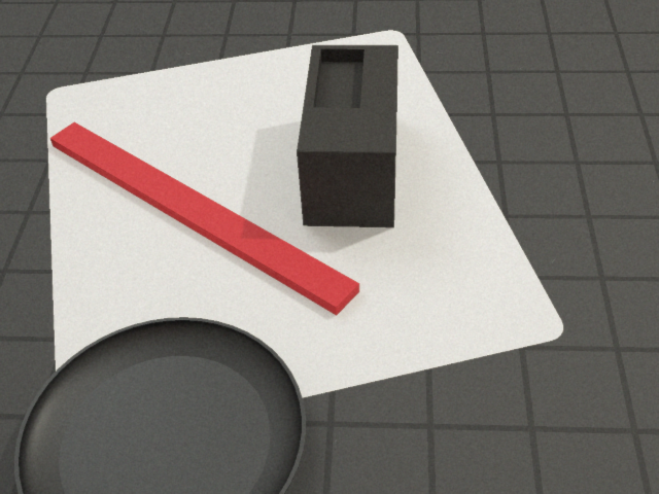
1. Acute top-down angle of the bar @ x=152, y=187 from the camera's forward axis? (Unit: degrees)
49
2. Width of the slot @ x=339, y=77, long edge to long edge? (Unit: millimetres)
32
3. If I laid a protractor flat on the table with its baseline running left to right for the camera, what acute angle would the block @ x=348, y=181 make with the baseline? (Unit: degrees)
86
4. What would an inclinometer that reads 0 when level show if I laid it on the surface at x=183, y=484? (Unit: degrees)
0
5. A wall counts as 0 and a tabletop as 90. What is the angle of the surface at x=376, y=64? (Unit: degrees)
90
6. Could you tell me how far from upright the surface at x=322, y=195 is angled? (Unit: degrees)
0
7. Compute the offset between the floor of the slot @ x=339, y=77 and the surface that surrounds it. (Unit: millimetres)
11
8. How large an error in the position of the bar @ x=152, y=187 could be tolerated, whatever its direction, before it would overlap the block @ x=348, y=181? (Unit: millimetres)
25
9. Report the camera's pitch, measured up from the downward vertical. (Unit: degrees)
43
